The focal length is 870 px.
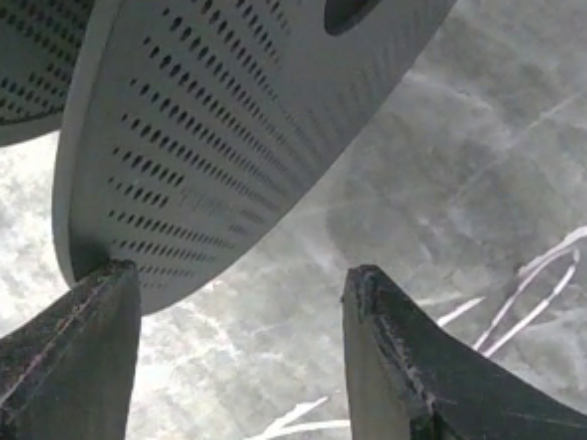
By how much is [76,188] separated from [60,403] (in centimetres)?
3.9

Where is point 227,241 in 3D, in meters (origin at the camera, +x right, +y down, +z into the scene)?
(-0.015, 0.005, 0.191)

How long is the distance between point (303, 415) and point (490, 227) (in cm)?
8.3

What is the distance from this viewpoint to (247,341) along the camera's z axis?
28.2cm

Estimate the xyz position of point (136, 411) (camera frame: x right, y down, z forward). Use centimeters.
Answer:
(-5.2, 6.3, 28.8)

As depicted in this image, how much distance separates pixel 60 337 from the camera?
107mm

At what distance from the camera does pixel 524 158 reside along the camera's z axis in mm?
269

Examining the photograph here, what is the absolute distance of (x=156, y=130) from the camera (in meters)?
0.134

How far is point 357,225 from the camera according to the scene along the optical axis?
0.909 feet

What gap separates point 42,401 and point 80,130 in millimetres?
41

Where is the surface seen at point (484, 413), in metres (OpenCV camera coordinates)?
(0.017, 0.018, 0.081)

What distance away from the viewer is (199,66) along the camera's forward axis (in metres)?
0.133

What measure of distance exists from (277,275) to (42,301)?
83 millimetres

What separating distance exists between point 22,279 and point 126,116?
7.48 inches

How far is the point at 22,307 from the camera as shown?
11.68 inches

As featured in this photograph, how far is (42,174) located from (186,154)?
0.542 feet

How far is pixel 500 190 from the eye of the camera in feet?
0.884

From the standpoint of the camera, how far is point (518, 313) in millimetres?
267
